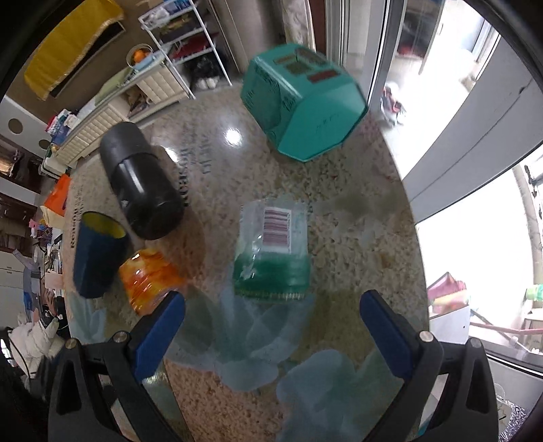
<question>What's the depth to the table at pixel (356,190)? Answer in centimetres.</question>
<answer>Approx. 20.3 cm</answer>
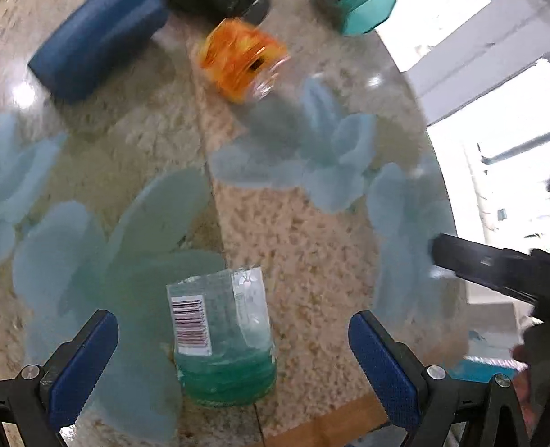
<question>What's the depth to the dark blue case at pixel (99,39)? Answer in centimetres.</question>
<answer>Approx. 14.4 cm</answer>
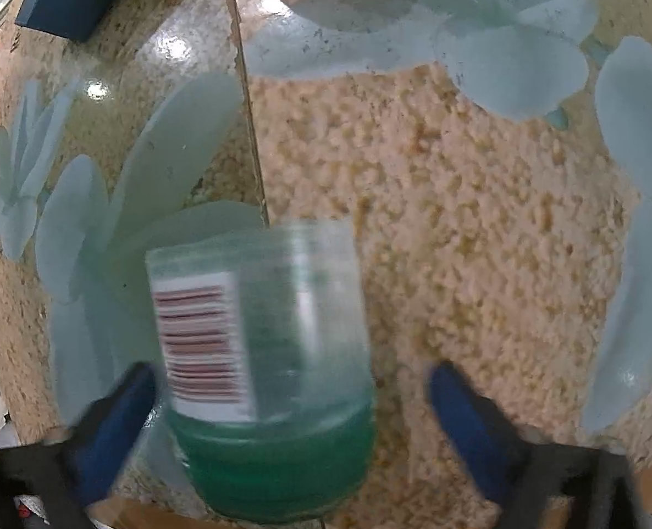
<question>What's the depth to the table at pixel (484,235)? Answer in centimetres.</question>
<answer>Approx. 11.1 cm</answer>
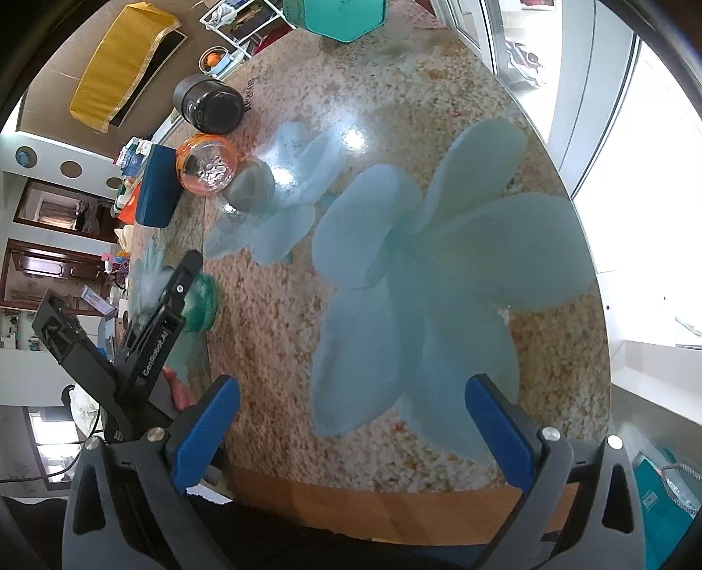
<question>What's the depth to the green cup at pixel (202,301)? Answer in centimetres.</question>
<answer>Approx. 20.7 cm</answer>
